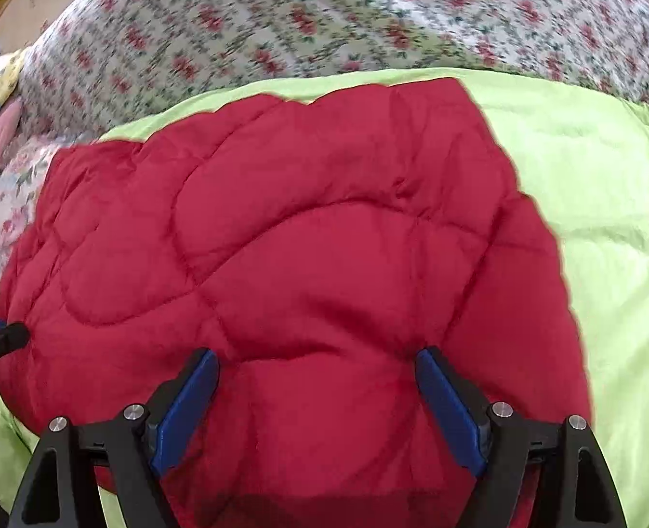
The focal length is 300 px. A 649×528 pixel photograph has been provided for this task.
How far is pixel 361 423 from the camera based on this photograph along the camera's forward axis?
3.62 inches

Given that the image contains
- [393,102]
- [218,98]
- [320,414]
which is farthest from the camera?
[218,98]

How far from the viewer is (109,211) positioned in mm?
161

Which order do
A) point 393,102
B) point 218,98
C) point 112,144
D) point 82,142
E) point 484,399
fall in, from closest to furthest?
point 484,399, point 393,102, point 112,144, point 218,98, point 82,142

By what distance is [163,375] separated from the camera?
0.099 metres

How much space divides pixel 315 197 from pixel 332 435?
9.7 cm

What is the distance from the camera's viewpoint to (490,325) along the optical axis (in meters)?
0.099

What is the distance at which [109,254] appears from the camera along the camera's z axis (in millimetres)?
131

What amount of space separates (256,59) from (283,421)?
0.492m

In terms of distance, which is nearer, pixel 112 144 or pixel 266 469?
pixel 266 469

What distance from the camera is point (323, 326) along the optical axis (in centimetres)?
10.5

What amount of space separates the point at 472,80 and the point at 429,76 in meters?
0.068

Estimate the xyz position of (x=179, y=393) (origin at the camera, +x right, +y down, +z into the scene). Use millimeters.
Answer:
(-44, 39, 76)

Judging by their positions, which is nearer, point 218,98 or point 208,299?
point 208,299

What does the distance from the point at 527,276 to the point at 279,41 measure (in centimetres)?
46.5

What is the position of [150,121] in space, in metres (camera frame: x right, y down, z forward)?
(-0.313, -0.262, 0.424)

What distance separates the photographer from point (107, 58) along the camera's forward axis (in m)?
0.333

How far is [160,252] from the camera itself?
12.6 centimetres

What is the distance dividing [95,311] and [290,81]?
422 millimetres

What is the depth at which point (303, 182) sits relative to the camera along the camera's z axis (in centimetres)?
13.3

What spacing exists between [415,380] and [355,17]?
1.532 feet

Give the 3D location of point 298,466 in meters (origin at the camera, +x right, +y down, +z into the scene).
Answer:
(-0.009, 0.069, 0.084)
